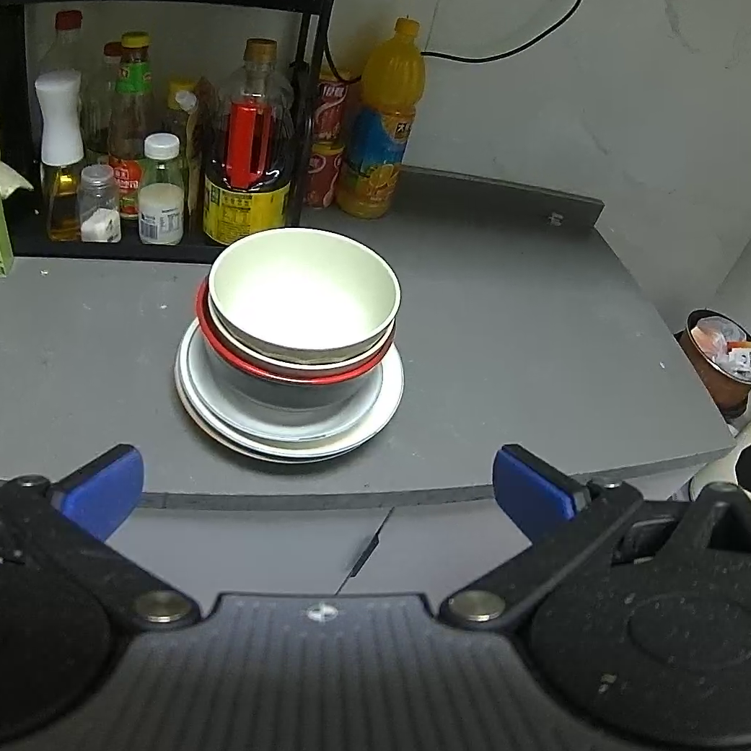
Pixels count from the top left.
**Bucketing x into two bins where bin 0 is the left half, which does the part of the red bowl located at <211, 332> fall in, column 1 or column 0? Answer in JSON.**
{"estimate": "column 0"}

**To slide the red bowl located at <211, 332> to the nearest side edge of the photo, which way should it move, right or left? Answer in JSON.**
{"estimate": "left"}

